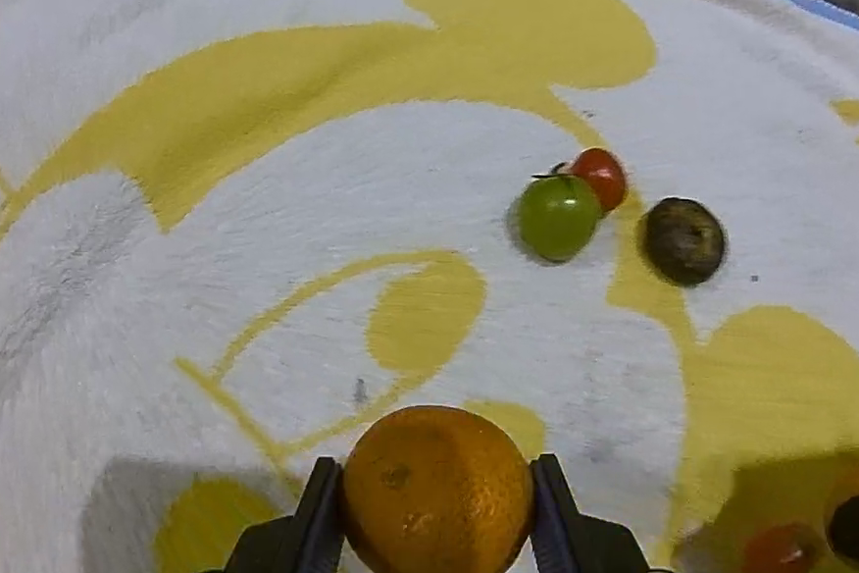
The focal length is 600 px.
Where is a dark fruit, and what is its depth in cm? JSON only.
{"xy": [684, 240], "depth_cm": 24.2}
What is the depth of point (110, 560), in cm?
17.5
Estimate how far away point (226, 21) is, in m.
0.28
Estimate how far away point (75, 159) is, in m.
0.23
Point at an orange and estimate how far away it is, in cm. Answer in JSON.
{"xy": [439, 493], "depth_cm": 10.4}
